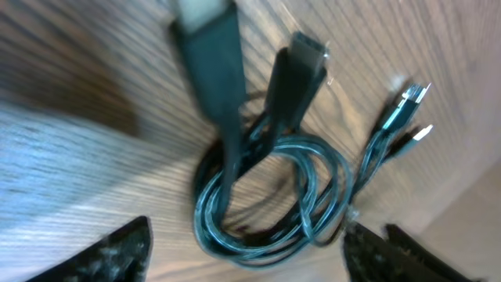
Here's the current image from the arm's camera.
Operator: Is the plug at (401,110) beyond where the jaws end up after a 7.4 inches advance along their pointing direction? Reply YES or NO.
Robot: NO
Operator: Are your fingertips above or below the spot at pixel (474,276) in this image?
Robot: above
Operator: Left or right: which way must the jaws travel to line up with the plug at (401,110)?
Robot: right
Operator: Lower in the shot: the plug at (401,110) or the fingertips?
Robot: the fingertips
